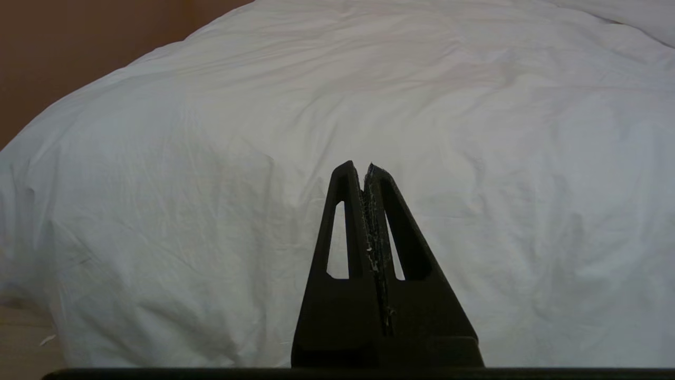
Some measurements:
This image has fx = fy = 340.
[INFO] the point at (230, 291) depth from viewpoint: 40 cm
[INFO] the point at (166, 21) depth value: 201 cm
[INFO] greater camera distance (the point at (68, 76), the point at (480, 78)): the point at (68, 76)
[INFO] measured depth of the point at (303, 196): 39 cm
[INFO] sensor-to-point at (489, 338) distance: 38 cm
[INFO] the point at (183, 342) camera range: 42 cm
